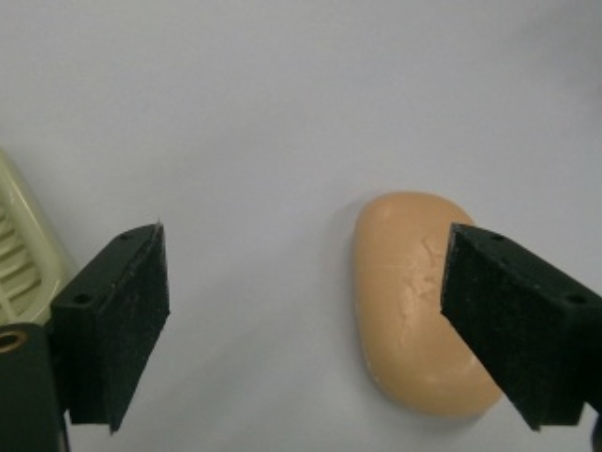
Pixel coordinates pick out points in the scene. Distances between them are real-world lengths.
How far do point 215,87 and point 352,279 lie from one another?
0.137 metres

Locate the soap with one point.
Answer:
(403, 290)

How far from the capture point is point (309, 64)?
0.838ft

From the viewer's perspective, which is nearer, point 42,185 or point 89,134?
point 42,185

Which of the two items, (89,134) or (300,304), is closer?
(300,304)

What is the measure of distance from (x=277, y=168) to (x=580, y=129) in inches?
7.23

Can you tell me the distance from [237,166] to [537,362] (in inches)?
6.25

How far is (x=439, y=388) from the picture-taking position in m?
0.142

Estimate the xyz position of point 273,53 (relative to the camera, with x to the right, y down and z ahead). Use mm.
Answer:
(-18, -109, 257)

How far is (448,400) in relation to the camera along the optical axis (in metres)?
0.142

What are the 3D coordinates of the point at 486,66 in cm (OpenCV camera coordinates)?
(12.0, -10.4, 27.7)

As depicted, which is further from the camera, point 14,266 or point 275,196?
point 275,196

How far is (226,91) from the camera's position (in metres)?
0.233

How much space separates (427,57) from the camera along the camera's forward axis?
0.902 feet

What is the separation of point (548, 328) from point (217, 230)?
0.453 feet

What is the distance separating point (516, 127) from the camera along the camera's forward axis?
0.249 m

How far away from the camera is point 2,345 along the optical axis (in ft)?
0.201

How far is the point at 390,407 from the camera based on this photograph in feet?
0.506
